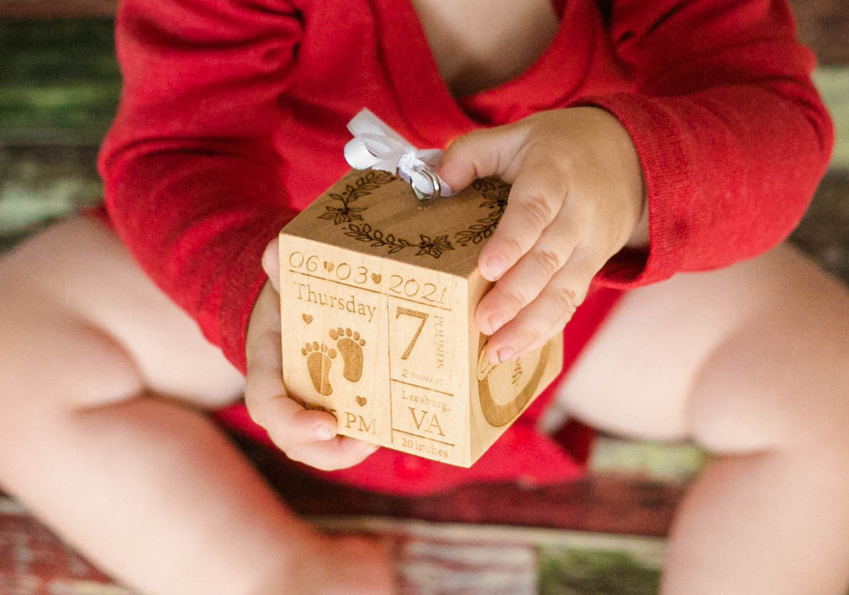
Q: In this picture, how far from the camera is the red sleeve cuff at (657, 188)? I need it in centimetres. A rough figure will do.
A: Around 36cm.
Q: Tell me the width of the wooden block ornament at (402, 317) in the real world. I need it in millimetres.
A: Around 54mm.
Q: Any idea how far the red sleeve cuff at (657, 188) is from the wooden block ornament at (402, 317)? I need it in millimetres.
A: Around 81mm.
